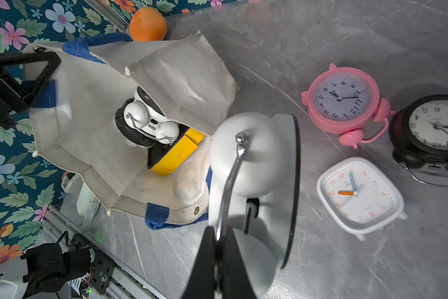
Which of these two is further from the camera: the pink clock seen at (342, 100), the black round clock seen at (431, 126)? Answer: pink clock
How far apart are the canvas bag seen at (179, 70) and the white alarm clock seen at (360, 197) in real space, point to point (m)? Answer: 0.331
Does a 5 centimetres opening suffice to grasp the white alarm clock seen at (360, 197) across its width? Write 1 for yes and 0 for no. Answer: 0
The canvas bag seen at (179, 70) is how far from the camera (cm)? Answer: 25.6
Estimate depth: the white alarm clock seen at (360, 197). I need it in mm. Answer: 293
